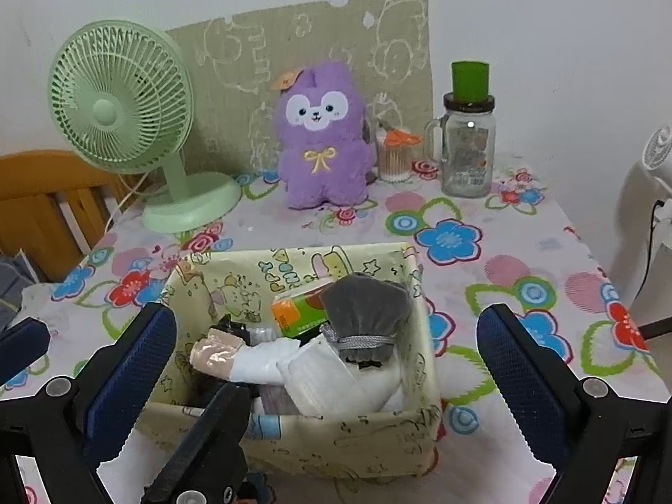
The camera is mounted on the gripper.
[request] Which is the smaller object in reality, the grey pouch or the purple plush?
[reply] the grey pouch
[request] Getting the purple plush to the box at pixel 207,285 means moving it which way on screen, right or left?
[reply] left
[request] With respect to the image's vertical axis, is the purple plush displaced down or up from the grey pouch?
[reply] up
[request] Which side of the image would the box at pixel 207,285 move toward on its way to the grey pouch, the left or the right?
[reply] right
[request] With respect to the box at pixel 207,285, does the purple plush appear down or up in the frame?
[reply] up
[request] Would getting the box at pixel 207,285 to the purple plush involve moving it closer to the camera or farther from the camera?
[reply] farther
